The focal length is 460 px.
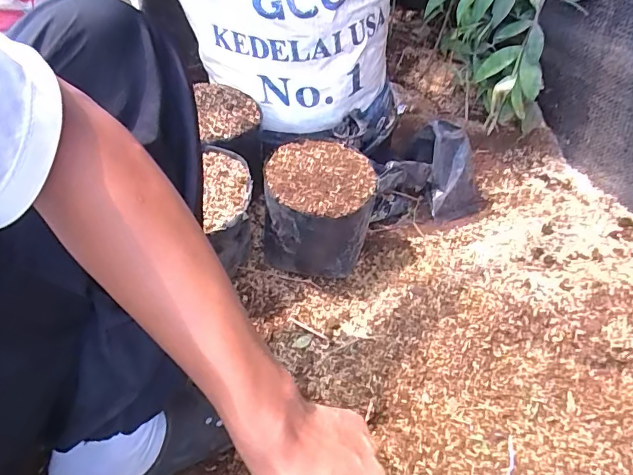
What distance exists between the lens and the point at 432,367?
61.4 cm

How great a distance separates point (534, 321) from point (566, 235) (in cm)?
22.1

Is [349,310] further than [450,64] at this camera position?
No

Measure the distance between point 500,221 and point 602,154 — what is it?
249 millimetres

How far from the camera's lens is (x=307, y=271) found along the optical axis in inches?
28.44

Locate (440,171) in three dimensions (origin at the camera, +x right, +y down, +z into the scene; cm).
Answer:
(22.7, -12.1, 83.7)

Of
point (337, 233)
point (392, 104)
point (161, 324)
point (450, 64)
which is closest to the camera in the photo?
point (161, 324)

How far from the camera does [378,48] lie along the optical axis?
2.720 ft

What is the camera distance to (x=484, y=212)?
0.874 metres

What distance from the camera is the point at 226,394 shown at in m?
0.308

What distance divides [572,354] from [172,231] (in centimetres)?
51.4

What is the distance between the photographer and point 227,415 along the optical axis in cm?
31.1

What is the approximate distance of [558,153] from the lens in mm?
948

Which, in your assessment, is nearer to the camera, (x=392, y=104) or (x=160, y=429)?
(x=160, y=429)

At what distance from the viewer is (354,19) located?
2.483 feet

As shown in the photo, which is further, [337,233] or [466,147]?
[466,147]

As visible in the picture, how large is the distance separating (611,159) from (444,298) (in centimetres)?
48.1

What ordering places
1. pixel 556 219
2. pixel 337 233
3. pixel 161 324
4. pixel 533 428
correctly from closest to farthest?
1. pixel 161 324
2. pixel 533 428
3. pixel 337 233
4. pixel 556 219

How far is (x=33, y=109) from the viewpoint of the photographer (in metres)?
0.250

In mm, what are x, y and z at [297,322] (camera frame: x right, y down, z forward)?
(-28, 122, 680)

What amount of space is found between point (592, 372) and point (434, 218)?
14.59 inches

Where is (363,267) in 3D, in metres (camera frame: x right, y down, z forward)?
(0.077, 0.047, 0.764)

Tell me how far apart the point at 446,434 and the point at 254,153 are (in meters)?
0.465
